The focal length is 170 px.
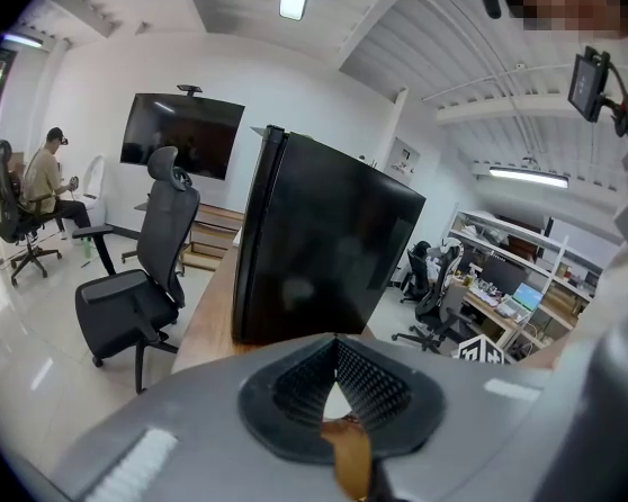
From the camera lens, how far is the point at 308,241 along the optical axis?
12.76 inches

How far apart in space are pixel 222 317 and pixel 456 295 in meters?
1.642

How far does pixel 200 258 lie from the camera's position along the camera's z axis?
1.780m

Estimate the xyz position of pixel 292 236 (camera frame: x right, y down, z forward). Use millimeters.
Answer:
(-41, -26, 312)

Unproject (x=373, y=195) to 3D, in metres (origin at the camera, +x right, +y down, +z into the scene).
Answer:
(0.117, -0.112, 0.317)

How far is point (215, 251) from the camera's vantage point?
6.135 feet

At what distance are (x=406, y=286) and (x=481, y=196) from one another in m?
2.708

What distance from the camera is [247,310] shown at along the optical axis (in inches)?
13.88

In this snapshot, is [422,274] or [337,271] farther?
[422,274]

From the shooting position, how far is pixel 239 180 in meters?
1.714

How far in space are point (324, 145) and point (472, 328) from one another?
3176 millimetres

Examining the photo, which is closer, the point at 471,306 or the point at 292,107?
the point at 292,107

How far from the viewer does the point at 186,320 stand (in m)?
1.090

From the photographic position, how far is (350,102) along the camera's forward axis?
162.0 centimetres

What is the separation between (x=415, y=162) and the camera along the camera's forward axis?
6.223 ft

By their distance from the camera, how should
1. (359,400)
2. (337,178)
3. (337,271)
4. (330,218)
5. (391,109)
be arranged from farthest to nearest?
1. (391,109)
2. (337,271)
3. (330,218)
4. (337,178)
5. (359,400)

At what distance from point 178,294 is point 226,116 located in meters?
1.472

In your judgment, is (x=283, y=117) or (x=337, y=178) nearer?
(x=337, y=178)

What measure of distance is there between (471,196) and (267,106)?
12.626ft

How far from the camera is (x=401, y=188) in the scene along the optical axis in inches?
12.87

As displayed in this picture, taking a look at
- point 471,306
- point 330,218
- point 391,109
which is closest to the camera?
point 330,218

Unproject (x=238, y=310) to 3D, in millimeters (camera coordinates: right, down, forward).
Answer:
(-168, 129, 350)

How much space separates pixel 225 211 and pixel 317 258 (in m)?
1.775
